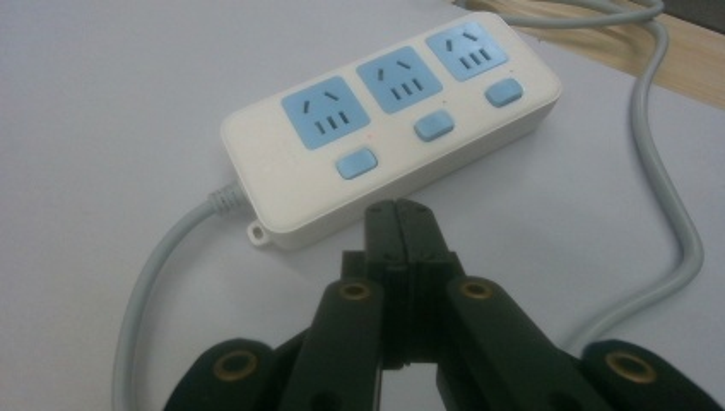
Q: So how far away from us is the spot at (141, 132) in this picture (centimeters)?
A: about 21.1 cm
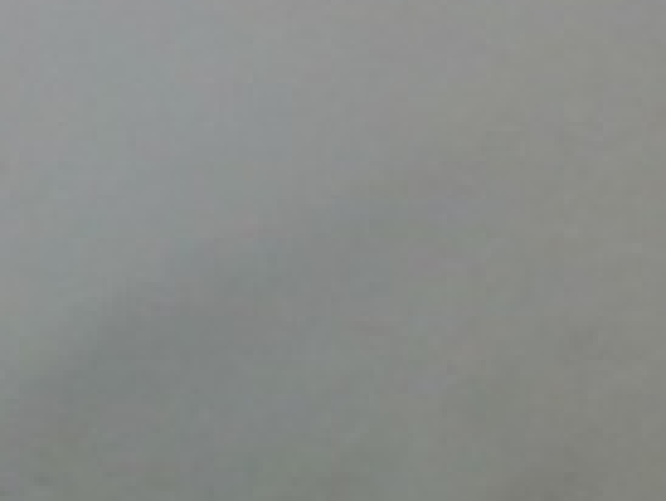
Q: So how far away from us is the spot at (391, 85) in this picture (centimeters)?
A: about 21.3 cm
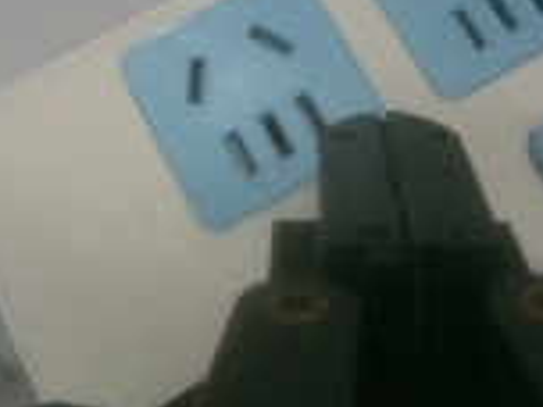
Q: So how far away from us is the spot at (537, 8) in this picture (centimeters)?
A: about 12.2 cm
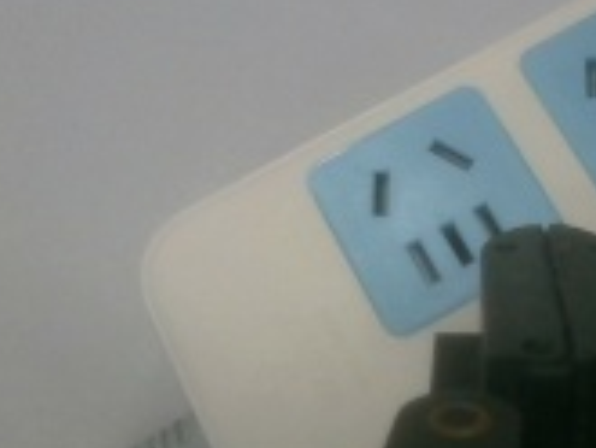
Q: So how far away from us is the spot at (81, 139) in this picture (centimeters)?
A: about 18.6 cm
